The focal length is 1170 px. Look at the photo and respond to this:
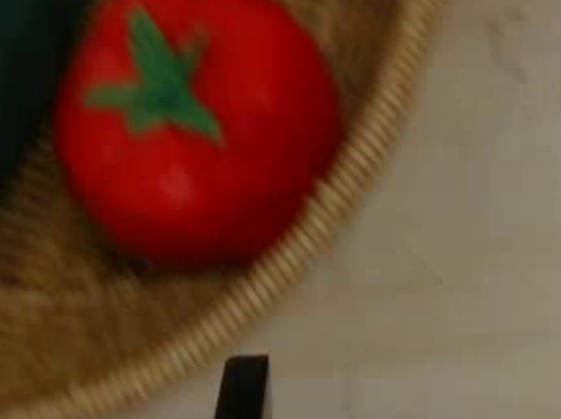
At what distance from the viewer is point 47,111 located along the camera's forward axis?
352 millimetres

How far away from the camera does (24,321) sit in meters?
0.367

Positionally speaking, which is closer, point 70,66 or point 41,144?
point 70,66

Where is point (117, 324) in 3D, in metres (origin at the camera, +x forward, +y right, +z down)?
(0.357, -0.049, 0.035)

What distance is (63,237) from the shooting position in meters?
0.372

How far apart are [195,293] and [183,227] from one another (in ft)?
0.143

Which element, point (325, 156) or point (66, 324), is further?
point (66, 324)

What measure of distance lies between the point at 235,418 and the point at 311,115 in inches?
6.59

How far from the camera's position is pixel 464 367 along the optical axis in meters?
0.334

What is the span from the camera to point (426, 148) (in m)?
0.354

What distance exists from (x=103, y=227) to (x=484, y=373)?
0.377 feet

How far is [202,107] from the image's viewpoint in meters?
0.304

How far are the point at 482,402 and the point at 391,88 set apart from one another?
9.9 centimetres

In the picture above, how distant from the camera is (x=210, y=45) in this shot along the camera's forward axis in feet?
1.016

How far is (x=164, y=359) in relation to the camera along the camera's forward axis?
315 mm

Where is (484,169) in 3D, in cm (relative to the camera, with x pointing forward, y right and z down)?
(34.8, 6.1, -1.2)

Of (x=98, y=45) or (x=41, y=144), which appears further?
(x=41, y=144)

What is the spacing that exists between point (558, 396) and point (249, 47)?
0.425 feet

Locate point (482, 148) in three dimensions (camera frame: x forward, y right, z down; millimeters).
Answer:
(350, 60, -18)

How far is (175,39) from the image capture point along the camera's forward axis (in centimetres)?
31.2

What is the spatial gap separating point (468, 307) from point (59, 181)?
135mm
